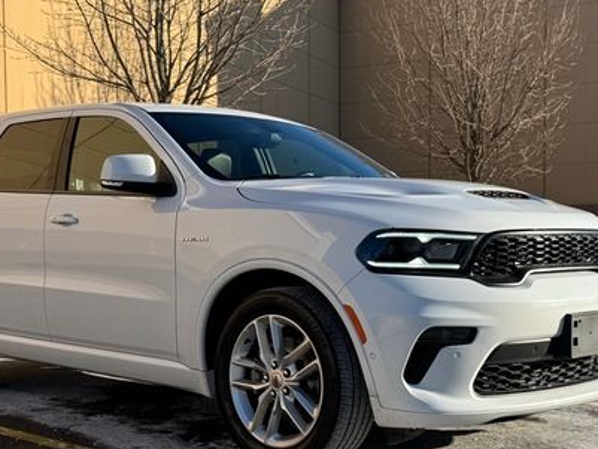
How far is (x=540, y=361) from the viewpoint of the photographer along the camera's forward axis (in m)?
4.06

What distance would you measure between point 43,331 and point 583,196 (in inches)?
945

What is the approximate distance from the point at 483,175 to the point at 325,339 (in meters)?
16.9

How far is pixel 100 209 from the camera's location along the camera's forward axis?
5026 mm

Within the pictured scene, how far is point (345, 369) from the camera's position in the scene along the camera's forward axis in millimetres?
3943

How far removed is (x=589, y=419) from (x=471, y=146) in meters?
13.9

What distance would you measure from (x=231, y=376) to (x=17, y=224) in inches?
78.6

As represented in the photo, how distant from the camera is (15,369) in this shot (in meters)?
7.31

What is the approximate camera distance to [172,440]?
15.9 ft

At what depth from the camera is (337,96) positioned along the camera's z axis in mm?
29730

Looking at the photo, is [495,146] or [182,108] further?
[495,146]

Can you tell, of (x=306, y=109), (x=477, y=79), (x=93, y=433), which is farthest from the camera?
(x=306, y=109)

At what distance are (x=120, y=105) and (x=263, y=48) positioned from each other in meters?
15.7

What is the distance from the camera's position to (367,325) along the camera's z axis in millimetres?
3848

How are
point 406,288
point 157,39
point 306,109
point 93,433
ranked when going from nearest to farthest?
1. point 406,288
2. point 93,433
3. point 157,39
4. point 306,109

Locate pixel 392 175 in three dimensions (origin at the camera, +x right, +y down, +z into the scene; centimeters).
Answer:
(58, -30, 560)

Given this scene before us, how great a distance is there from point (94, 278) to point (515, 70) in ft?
51.3

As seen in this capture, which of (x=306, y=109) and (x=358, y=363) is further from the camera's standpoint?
(x=306, y=109)

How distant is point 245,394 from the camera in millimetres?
4356

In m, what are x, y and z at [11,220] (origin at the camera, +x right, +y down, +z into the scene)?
(-1.81, -0.03, 5.59)

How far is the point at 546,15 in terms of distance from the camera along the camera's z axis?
26466 millimetres

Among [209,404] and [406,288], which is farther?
[209,404]

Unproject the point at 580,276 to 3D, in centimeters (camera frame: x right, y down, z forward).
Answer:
(135, 25, 434)
